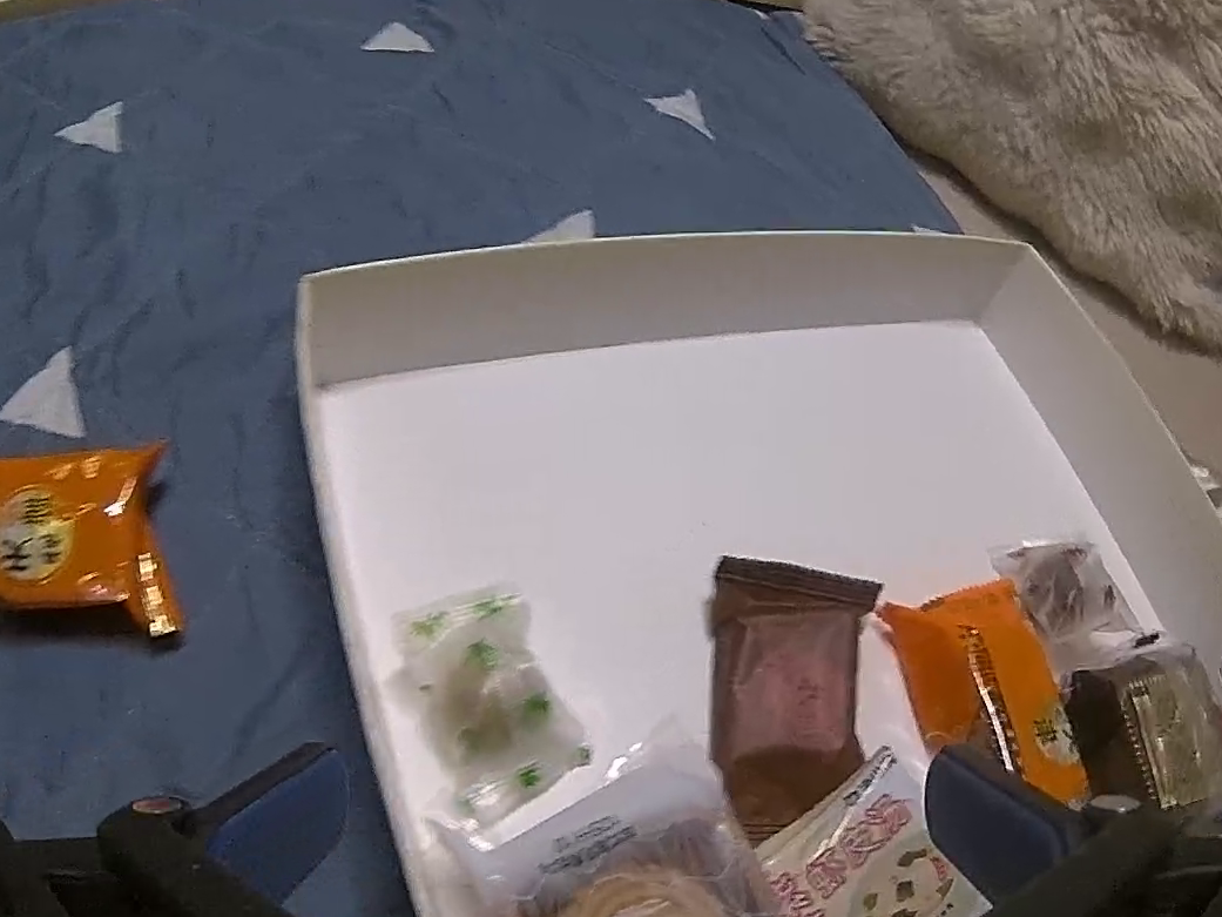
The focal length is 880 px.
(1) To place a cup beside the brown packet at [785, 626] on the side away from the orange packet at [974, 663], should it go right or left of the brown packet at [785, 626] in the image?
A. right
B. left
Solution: B
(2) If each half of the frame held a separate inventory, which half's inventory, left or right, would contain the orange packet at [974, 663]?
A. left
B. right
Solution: B
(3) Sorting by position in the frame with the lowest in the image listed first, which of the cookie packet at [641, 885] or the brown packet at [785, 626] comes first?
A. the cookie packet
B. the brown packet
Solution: A
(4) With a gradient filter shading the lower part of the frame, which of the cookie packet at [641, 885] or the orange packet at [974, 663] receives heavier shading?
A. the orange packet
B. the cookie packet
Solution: B
